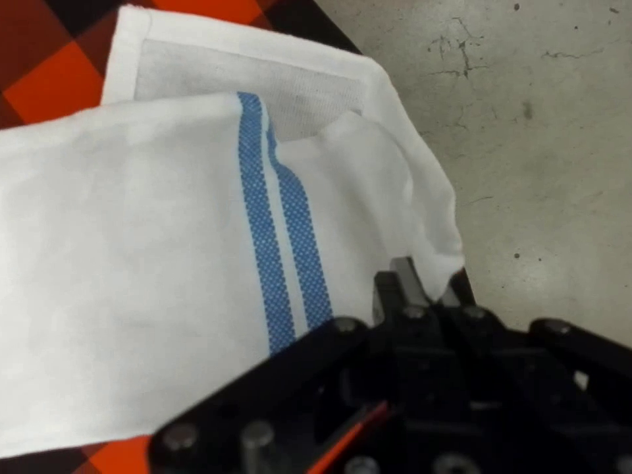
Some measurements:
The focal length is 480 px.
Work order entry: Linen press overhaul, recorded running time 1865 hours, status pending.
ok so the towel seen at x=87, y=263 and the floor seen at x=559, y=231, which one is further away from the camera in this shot the floor
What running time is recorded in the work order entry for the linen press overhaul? 1865 hours
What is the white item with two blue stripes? It appears to be a cloth towel.
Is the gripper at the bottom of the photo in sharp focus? No, the gripper appears somewhat blurred.
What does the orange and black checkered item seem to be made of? It seems to be made of fabric.
